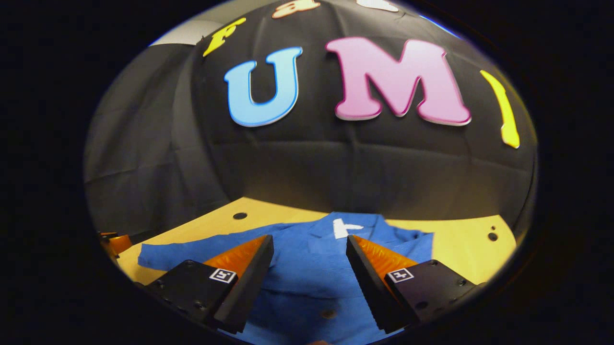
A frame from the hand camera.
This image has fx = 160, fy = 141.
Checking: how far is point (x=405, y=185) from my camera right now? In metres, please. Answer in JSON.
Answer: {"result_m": 0.350}
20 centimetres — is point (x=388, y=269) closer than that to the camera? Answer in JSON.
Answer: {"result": true}
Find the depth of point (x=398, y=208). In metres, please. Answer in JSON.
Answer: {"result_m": 0.380}
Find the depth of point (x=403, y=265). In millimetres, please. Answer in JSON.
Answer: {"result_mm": 75}
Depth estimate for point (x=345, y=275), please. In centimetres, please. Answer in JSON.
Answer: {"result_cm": 20.1}
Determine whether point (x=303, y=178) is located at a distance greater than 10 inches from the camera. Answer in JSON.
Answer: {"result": true}
